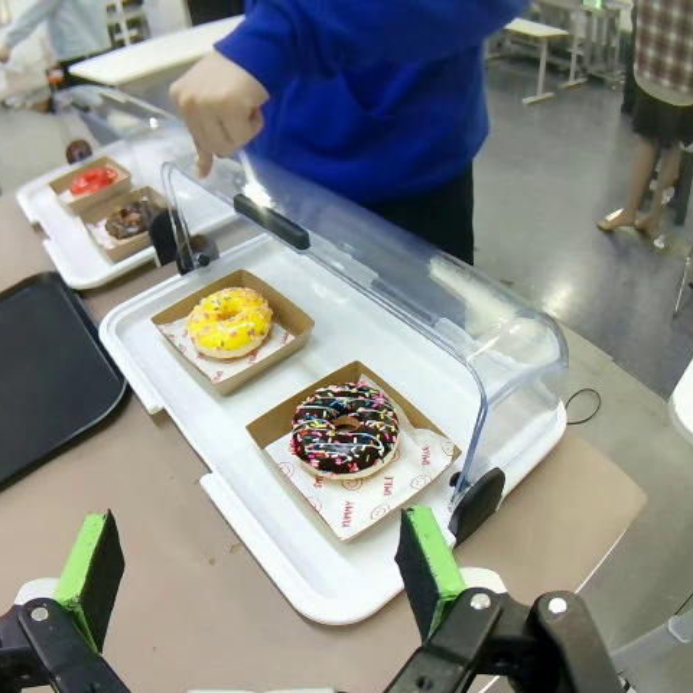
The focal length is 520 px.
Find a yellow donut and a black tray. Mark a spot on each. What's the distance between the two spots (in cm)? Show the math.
Yellow donut: at (231, 321), depth: about 55.4 cm
Black tray: at (18, 378), depth: about 58.1 cm
Offset across the image: about 28.0 cm
Depth offset = 58.1 - 55.4 = 2.7 cm
Total distance = sqrt(offset across the image^2 + depth offset^2) = sqrt(28.0^2 + 2.7^2) = 28.1 cm
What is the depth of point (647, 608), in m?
0.96
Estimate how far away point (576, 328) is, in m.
1.64
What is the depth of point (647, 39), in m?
1.36
